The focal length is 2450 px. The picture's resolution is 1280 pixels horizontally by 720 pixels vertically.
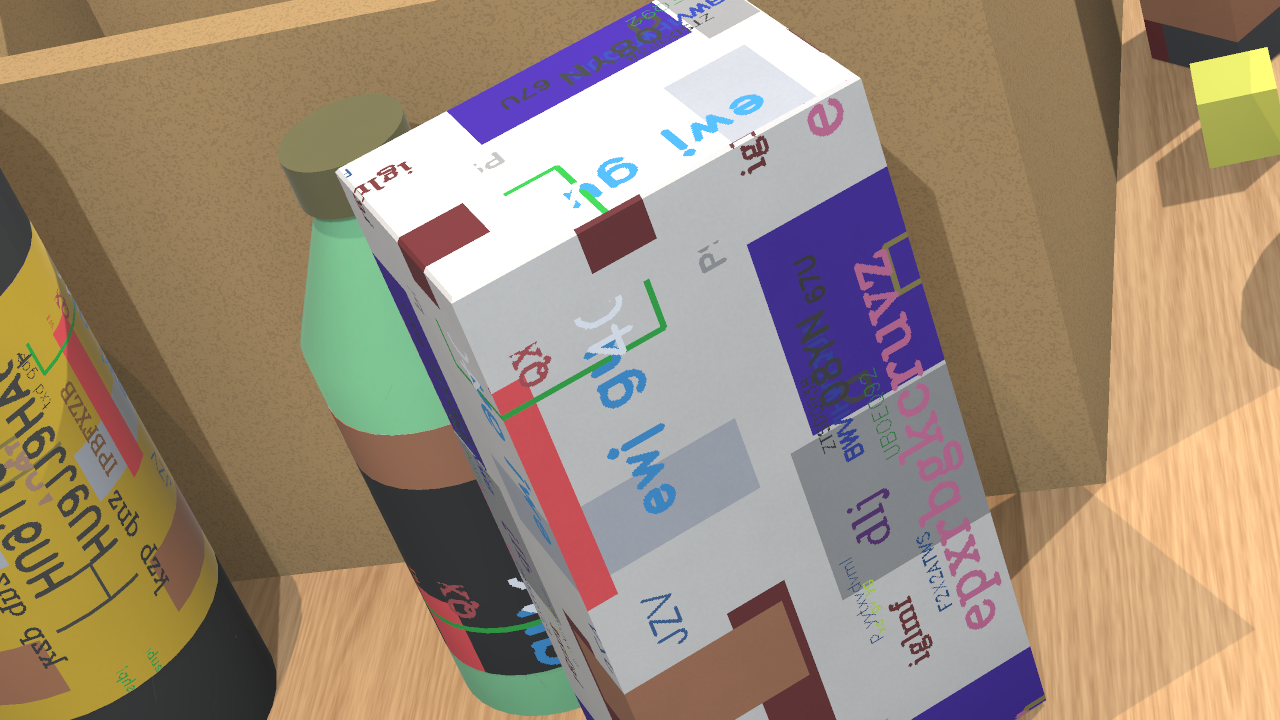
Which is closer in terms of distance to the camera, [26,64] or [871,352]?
[871,352]

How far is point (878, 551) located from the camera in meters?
0.525

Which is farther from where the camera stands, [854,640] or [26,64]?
[26,64]

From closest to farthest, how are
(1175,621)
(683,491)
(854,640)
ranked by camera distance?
(683,491)
(854,640)
(1175,621)

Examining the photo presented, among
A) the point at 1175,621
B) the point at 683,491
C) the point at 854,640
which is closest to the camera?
the point at 683,491

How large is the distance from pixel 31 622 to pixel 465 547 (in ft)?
0.351

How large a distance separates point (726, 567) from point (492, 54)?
0.140 meters

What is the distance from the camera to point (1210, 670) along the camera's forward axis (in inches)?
22.11

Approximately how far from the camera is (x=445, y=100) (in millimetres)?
580

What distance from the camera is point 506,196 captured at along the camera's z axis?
1.551 ft

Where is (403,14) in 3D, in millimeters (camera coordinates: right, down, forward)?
(-55, -80, 566)

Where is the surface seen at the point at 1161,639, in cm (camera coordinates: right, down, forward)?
(12.2, 6.6, 57.4)

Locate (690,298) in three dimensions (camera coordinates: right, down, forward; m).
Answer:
(0.010, -0.012, 0.474)

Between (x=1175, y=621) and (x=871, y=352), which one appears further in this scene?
(x=1175, y=621)

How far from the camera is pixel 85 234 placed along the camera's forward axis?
62.6 centimetres

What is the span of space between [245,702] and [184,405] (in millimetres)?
82

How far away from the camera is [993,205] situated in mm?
572

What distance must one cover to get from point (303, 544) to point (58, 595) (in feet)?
0.350

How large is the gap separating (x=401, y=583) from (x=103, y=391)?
11.8 cm

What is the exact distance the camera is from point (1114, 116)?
0.736 meters

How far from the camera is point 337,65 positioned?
22.77 inches

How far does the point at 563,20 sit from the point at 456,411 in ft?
0.323

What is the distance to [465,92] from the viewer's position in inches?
22.72
